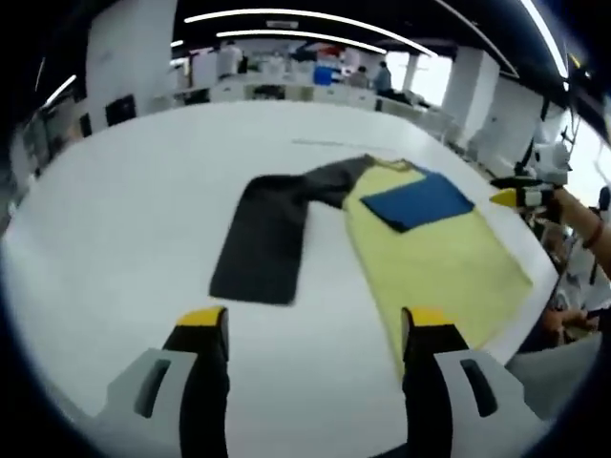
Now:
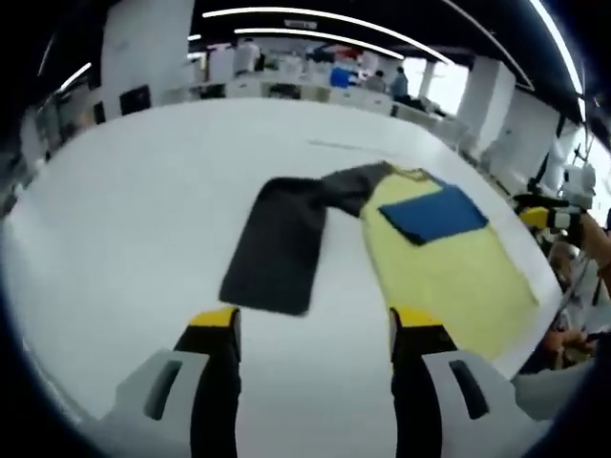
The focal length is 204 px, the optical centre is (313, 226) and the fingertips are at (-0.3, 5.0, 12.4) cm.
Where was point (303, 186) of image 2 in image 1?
[286, 183]
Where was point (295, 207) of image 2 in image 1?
[279, 204]
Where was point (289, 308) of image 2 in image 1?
[276, 298]
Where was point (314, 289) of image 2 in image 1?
[299, 280]
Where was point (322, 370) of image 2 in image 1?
[311, 359]
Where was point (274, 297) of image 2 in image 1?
[261, 290]
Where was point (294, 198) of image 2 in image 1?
[278, 196]
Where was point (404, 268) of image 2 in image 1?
[388, 256]
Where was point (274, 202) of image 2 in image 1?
[258, 201]
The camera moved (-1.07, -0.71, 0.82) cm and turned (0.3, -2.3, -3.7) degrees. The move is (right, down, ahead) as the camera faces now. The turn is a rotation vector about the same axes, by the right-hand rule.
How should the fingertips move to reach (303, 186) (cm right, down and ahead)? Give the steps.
Match in image 1: (286, 183)
Lens distortion: small
Corrected for the turn = (286, 183) rotated by (-0.3, 2.3, 3.7) degrees = (297, 183)
Disparity in x = 297 - 303 = -6 px, too small to triangulate
Depth by eye ≈ 28.6 cm
Right of the camera = (x - centre x) · depth / focal length = (303 - 313) · 28.6 / 204 = -1.4 cm
Down from the camera = (y - centre y) · depth / focal length = (186 - 226) · 28.6 / 204 = -5.6 cm
From the fingertips = (right, down, depth) - fingertips = (-1.4, -5.6, 28.6) - (-0.3, 5.0, 12.4) = (-1.1, -10.6, 16.2) cm
Would the fingertips close on that exact spot? no
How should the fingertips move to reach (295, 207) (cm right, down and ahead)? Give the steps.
Match in image 1: (279, 204)
Lens distortion: small
Corrected for the turn = (279, 204) rotated by (-0.3, 2.3, 3.7) degrees = (289, 203)
Disparity in x = 289 - 295 = -6 px, too small to triangulate
Depth by eye ≈ 26.6 cm
Right of the camera = (x - centre x) · depth / focal length = (295 - 313) · 26.6 / 204 = -2.3 cm
Down from the camera = (y - centre y) · depth / focal length = (207 - 226) · 26.6 / 204 = -2.5 cm
From the fingertips = (right, down, depth) - fingertips = (-2.3, -2.5, 26.6) - (-0.3, 5.0, 12.4) = (-2.0, -7.5, 14.2) cm
Would the fingertips close on that exact spot? no
